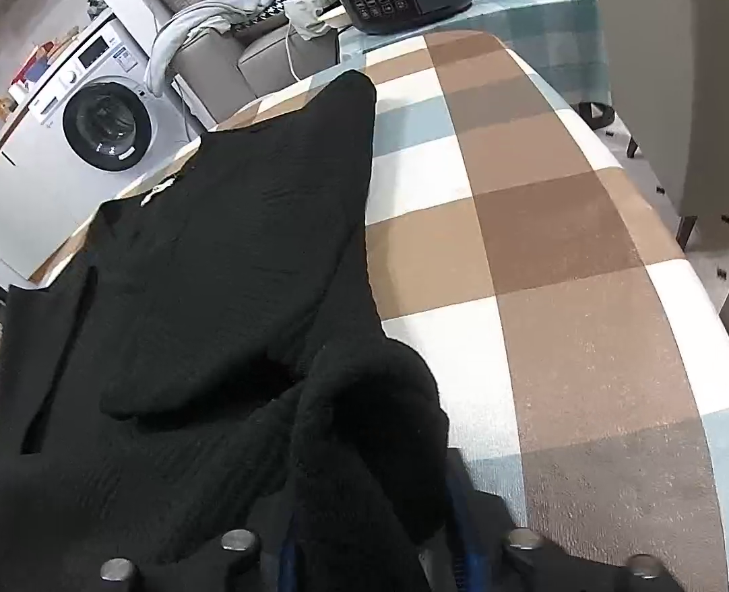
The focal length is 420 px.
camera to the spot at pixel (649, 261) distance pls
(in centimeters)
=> ~14.0 cm
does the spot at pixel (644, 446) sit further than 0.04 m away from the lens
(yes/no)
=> yes
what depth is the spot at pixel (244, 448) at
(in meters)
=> ~0.141 m
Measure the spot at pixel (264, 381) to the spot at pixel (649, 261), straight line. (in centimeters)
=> ~17.5 cm
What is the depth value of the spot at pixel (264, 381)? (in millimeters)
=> ~177 mm
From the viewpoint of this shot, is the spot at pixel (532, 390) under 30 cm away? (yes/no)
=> yes
